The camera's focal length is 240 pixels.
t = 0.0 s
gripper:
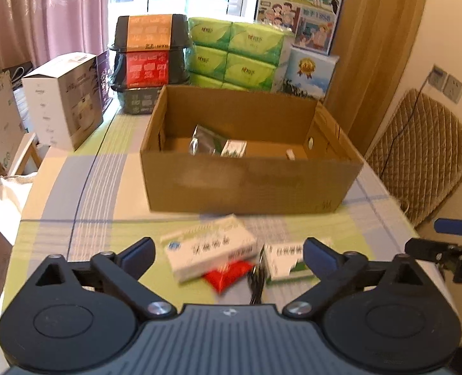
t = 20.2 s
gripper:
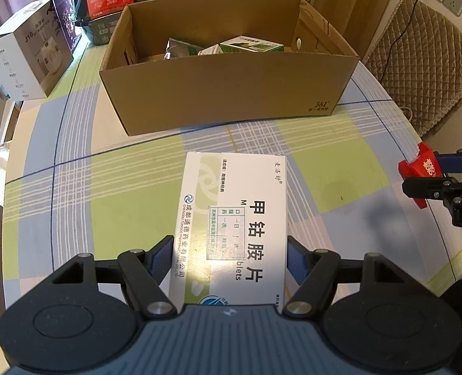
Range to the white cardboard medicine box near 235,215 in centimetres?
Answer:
about 14.6 cm
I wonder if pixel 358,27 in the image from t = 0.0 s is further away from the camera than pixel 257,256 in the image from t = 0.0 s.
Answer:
yes
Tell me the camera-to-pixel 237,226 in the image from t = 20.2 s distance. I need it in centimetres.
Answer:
about 14.3 cm
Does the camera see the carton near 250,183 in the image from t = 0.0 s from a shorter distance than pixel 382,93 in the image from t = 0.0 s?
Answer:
yes
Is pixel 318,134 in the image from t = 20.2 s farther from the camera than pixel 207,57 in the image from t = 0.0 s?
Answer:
no
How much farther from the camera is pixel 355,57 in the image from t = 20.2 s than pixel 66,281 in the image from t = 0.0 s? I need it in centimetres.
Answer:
19.1 cm
